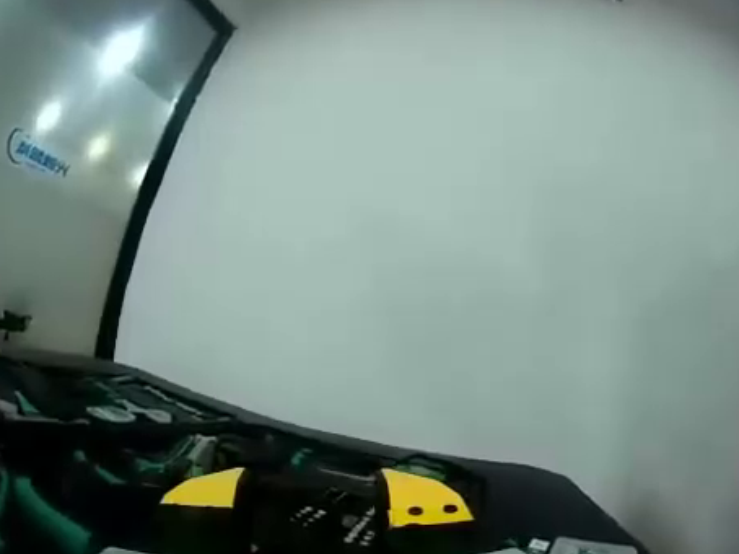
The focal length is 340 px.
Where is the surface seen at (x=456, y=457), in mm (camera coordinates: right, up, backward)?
(159, -300, -522)

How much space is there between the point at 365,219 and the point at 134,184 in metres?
0.858

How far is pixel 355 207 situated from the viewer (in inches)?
30.11

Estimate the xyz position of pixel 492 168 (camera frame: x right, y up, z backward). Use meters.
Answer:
(0.272, 0.238, -0.698)

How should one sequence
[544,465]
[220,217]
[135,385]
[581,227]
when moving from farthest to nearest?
[220,217] → [581,227] → [544,465] → [135,385]

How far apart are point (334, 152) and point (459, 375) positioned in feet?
1.960

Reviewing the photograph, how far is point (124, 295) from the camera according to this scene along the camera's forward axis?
0.930 metres

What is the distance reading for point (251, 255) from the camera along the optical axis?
0.814m

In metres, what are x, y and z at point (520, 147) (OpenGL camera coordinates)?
(0.346, 0.295, -0.692)

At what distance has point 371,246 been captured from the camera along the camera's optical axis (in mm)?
724

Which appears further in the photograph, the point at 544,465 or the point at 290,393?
the point at 290,393

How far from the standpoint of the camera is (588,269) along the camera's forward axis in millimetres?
577

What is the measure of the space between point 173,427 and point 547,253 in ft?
2.194

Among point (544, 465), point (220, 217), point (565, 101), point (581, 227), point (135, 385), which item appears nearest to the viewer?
point (135, 385)

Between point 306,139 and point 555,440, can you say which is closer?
point 555,440

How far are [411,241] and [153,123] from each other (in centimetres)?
105.4

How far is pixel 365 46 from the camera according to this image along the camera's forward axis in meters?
0.944

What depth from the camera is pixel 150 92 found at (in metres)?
0.971

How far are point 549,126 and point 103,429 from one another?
0.950m

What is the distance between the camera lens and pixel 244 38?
3.987ft

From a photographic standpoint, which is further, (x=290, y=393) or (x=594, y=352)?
(x=290, y=393)

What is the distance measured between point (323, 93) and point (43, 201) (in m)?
0.896

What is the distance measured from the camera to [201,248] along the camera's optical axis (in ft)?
2.877
